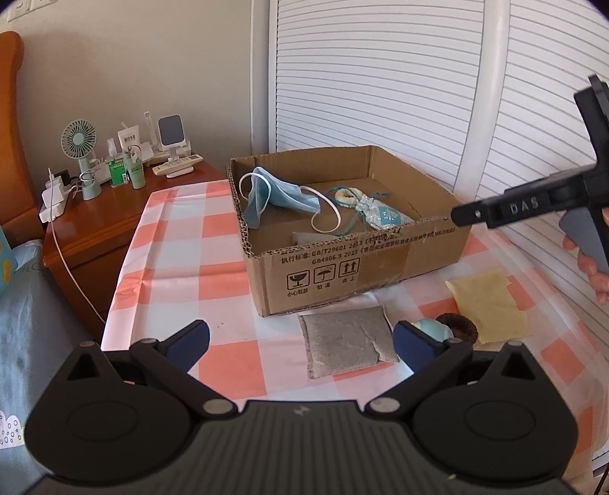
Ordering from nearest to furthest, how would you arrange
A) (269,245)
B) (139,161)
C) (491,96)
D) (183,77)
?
(269,245), (491,96), (139,161), (183,77)

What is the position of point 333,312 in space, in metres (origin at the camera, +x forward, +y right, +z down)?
(0.277, 0.032, 0.056)

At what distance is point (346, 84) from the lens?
2.187 feet

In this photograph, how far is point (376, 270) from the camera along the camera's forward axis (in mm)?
274

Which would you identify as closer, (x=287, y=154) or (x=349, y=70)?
(x=287, y=154)

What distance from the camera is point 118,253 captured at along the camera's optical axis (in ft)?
1.700

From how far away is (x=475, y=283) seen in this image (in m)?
0.300

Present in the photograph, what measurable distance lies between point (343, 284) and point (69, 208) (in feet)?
2.352

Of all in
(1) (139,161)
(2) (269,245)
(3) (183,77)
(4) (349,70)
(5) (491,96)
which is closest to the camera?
(2) (269,245)

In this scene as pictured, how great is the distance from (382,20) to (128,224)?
0.739 meters

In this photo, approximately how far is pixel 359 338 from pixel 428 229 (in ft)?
0.419

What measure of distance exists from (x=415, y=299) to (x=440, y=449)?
0.870ft

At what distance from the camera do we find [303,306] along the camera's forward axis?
0.893 feet

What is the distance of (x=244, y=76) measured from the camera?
0.874 metres

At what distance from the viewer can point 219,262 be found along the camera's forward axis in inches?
12.86

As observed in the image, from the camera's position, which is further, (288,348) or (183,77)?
(183,77)

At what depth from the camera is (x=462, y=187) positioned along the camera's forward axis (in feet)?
1.616

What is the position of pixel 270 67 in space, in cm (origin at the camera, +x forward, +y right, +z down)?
(87.4, -11.4, -68.8)

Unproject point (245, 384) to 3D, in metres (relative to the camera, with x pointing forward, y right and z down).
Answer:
(0.214, -0.046, 0.106)

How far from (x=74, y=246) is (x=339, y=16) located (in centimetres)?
85.7

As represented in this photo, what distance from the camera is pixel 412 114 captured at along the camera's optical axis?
0.557 metres

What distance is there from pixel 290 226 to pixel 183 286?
0.149m

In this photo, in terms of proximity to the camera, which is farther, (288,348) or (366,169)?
(366,169)
